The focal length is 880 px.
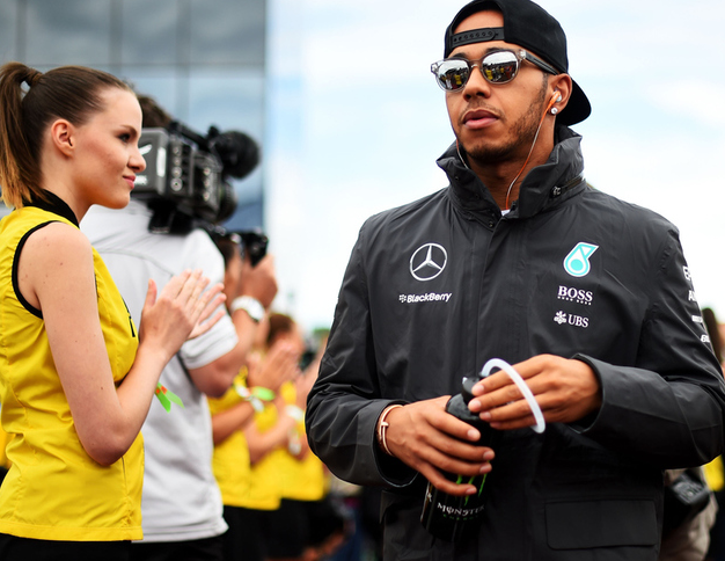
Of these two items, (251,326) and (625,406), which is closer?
(625,406)

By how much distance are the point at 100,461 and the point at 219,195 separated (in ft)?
6.00

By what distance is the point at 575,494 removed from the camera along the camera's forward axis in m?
2.00

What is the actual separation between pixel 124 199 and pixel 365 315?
0.80m

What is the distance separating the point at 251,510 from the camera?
466cm

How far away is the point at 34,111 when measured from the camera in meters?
2.44

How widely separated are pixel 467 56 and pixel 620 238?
627 millimetres

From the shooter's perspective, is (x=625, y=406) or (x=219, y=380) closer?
(x=625, y=406)

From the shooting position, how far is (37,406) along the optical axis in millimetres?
2195

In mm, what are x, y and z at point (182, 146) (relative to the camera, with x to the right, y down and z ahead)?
(-718, -533, 3507)

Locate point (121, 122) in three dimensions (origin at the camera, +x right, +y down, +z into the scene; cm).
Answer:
(-70, -46, 253)

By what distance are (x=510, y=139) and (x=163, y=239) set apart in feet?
5.29

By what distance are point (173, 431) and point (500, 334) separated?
5.03 feet

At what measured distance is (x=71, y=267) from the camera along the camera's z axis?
2169 mm

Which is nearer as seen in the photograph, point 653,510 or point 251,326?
point 653,510

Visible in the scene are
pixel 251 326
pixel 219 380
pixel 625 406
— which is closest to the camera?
pixel 625 406

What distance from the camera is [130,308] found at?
3219 millimetres

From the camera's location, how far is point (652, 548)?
6.67 feet

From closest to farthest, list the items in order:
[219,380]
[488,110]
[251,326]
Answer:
1. [488,110]
2. [219,380]
3. [251,326]

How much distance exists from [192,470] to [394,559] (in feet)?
4.12

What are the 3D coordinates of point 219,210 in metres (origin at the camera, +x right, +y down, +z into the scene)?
(-0.64, -0.31, 3.91)

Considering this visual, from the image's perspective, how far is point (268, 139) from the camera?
51.4ft

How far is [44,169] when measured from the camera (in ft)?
7.91
